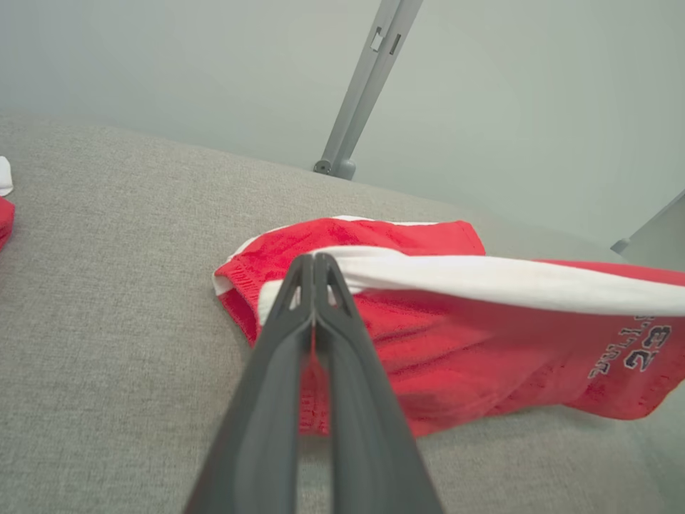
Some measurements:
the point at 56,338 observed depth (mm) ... 176
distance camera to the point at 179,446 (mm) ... 170
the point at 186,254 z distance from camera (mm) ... 250
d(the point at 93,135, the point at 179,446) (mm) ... 314
